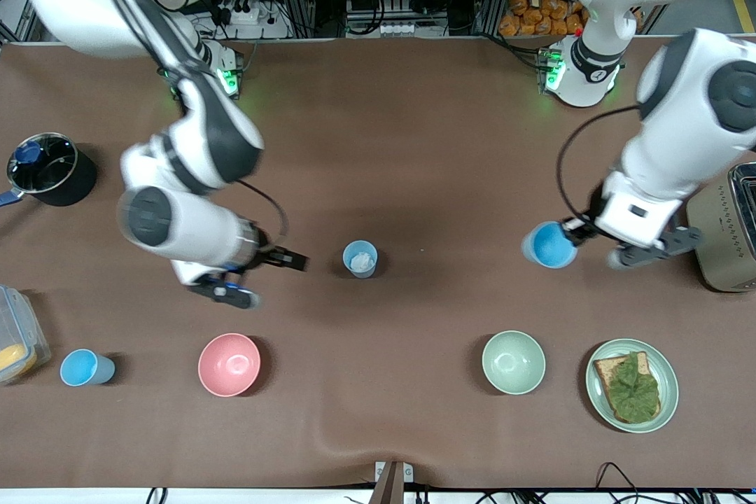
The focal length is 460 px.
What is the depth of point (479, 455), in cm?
96.0
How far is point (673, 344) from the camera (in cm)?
103.7
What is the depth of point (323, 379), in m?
1.023
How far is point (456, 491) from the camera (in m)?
0.939
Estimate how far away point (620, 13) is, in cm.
98.3
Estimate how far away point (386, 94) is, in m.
1.277
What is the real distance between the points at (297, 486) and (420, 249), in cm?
58.5
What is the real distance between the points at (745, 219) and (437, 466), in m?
0.809
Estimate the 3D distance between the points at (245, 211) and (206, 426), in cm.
51.5
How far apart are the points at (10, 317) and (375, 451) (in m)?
0.847
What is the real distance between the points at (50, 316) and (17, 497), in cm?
38.3
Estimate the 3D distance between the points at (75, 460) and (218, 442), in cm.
30.2
